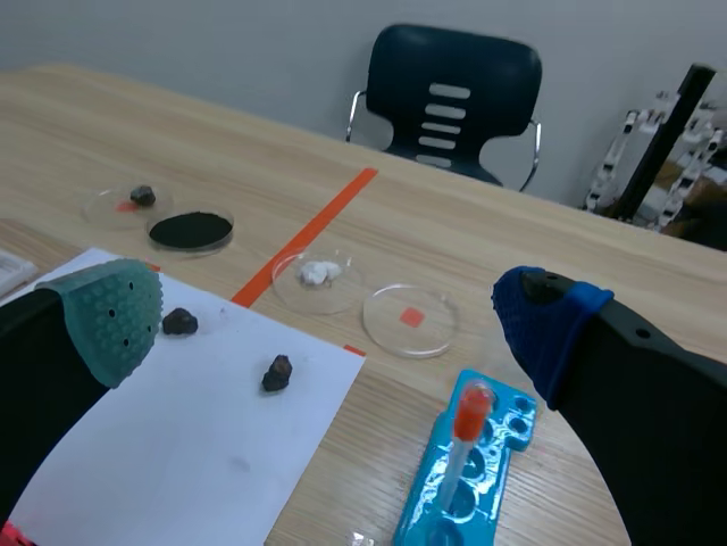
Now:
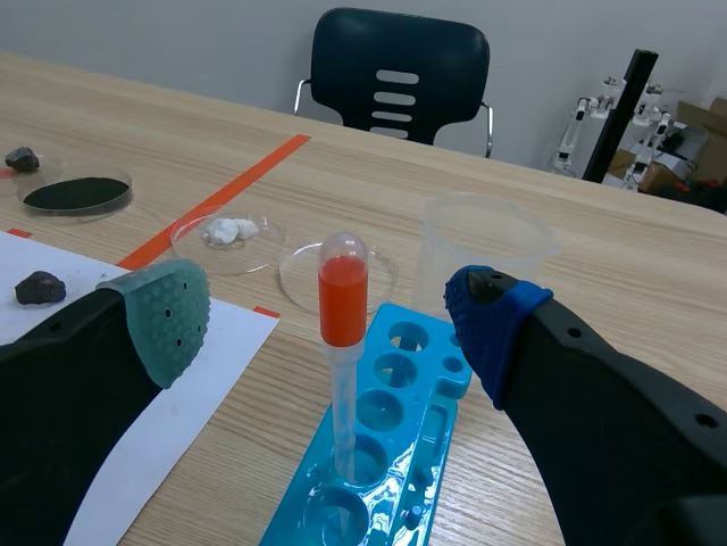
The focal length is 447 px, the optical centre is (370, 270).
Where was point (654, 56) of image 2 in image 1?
[711, 73]
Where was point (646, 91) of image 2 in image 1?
[699, 107]
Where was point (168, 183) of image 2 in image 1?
[261, 219]
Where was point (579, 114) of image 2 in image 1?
[627, 127]
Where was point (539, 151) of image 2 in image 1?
[583, 163]
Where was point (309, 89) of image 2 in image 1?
[364, 100]
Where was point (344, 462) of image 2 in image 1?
[447, 501]
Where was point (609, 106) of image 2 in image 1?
[659, 120]
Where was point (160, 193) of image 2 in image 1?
[256, 230]
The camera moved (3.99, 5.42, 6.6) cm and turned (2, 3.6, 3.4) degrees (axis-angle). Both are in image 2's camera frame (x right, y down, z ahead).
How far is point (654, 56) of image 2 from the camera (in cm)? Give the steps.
Match in image 1: (711, 73)
Lens distortion: small
With the camera's turn undone = (711, 73) rotated by (-2, -3.6, -3.4) degrees = (653, 81)
Parallax in y = 81 - 56 = 25 px
Pixels from centre = 81 - 270 = -189 px
Depth = (focal length * move down - pixels from centre * move ahead) / parallax = (447 * 5.42 - (-189) * 6.6) / 25 = (2422.74 - (-1247.4)) / 25 = 3670.14 / 25 = 146.8 cm
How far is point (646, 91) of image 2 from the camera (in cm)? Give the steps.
Match in image 1: (699, 107)
Lens distortion: small
With the camera's turn undone = (699, 107) rotated by (-2, -3.6, -3.4) degrees = (645, 113)
Parallax in y = 113 - 91 = 22 px
Pixels from centre = 113 - 270 = -157 px
Depth = (focal length * move down - pixels from centre * move ahead) / parallax = (447 * 5.42 - (-157) * 6.6) / 22 = (2422.74 - (-1036.2)) / 22 = 3458.94 / 22 = 157.2 cm
